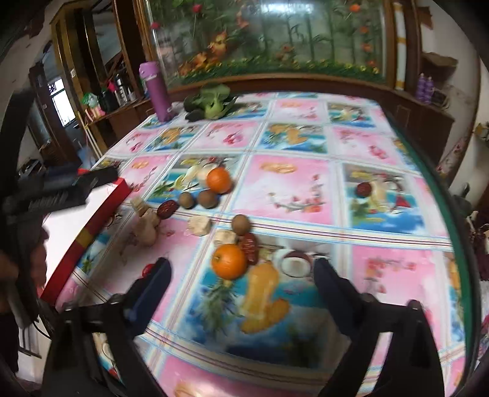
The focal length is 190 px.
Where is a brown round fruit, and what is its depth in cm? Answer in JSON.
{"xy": [240, 225], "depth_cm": 18.7}
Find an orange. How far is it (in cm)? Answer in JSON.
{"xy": [229, 265], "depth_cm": 15.1}
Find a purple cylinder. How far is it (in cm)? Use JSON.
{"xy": [150, 72], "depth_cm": 40.4}
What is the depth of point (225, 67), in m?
1.065
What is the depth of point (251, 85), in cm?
106.5
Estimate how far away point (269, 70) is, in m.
1.019
